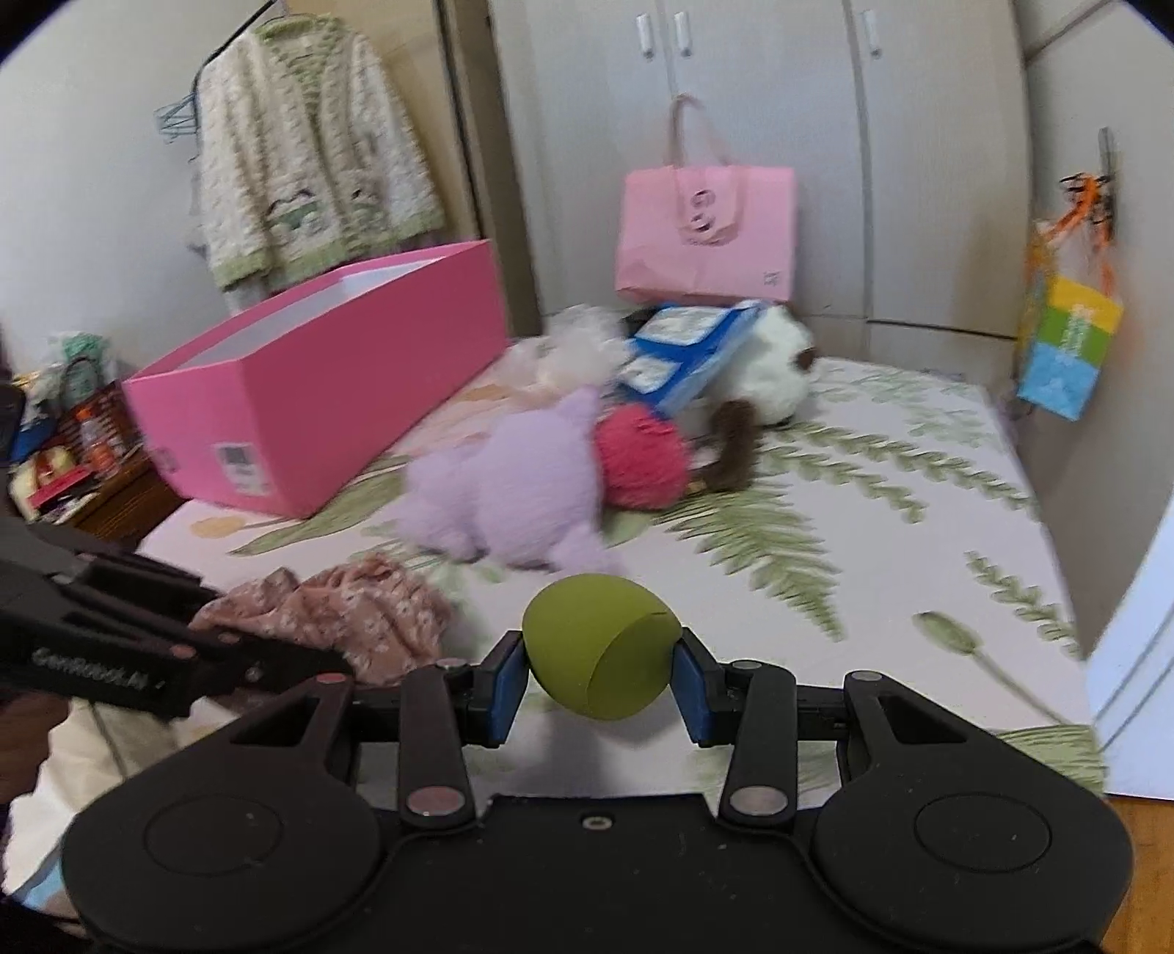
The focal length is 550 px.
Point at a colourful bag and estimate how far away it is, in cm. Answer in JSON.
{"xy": [703, 233], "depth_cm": 84.2}
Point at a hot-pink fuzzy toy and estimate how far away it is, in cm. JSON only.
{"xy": [642, 452], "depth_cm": 25.7}
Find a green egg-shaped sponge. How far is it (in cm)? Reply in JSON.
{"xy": [596, 637], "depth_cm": 12.3}
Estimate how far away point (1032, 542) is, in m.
0.213
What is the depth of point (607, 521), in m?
0.270
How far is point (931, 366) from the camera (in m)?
0.934
